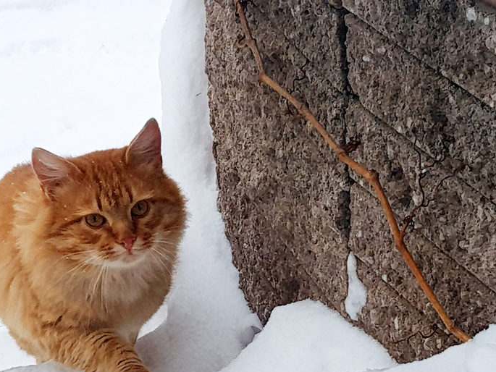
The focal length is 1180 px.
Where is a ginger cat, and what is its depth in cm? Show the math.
Pixel: (82, 257)
Edges: (80, 369), (90, 153)
Span in the image = √((90 − 80)² + (369 − 153)²) = 216 px
Actual span ≈ 22.0 cm
Depth = focal length × actual span ÷ span in the image = 1180 × 22.0 ÷ 216 = 120.2 cm
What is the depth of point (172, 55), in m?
1.493
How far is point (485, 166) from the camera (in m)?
0.871
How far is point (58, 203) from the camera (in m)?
1.154
